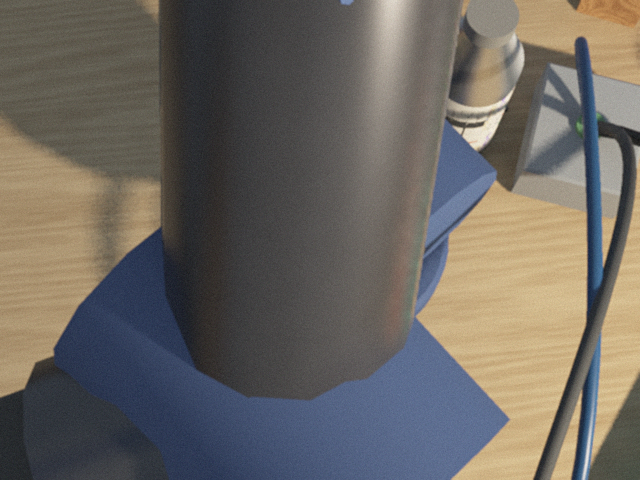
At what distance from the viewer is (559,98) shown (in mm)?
699

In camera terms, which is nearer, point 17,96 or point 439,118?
point 439,118

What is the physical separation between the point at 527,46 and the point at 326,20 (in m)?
0.567

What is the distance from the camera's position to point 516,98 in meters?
0.750

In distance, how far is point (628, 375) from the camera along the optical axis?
2.269 feet

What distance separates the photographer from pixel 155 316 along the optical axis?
29.1 cm

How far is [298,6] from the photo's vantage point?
22.2cm

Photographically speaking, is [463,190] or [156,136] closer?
[463,190]

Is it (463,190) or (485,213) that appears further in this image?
(485,213)

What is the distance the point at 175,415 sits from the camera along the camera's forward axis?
0.290 metres

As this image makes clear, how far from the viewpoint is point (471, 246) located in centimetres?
71.6

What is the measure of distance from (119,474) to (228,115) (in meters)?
0.119

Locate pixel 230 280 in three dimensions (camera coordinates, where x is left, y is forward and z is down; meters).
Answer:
(0.023, 0.265, 0.010)

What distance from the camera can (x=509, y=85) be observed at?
0.627 metres

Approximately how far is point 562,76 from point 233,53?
0.511 metres

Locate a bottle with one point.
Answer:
(484, 69)

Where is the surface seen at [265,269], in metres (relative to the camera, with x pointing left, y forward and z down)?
(0.014, 0.259, 0.007)

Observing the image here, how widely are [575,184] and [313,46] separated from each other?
1.598 feet
